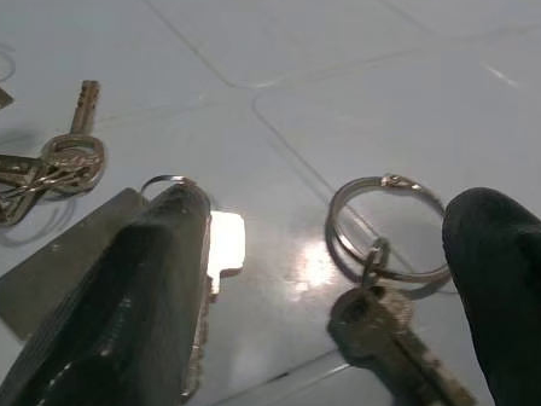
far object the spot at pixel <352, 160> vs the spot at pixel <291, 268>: The spot at pixel <352, 160>.
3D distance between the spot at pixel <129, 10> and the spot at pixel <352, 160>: 12.7 centimeters.
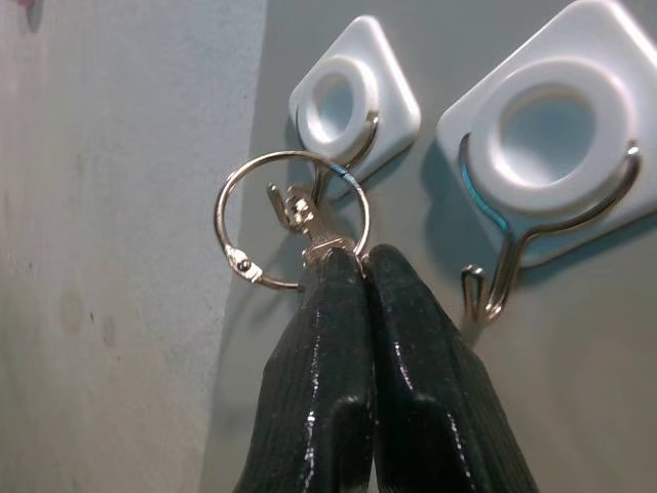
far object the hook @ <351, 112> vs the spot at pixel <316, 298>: The hook @ <351, 112>.
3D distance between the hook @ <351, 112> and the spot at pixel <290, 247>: 5.2 centimeters.
